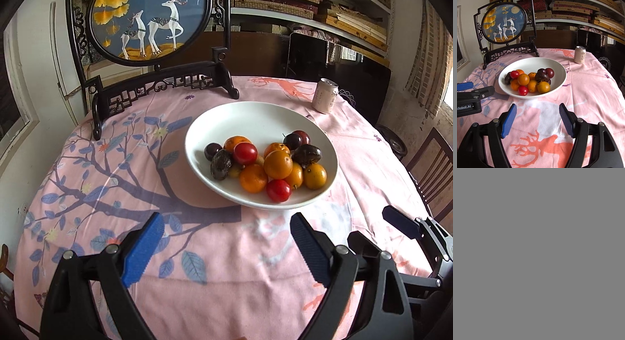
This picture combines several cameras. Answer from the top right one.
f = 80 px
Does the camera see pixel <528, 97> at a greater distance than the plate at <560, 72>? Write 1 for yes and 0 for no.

0

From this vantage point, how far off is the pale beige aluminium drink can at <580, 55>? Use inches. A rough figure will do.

Close to 14 in.

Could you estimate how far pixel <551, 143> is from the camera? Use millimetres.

About 138 mm.

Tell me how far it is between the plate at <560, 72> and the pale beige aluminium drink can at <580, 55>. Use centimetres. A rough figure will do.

Just about 18 cm.

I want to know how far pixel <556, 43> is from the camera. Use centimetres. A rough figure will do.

About 103 cm from the camera.

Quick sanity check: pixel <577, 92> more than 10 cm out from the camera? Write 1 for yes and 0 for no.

1

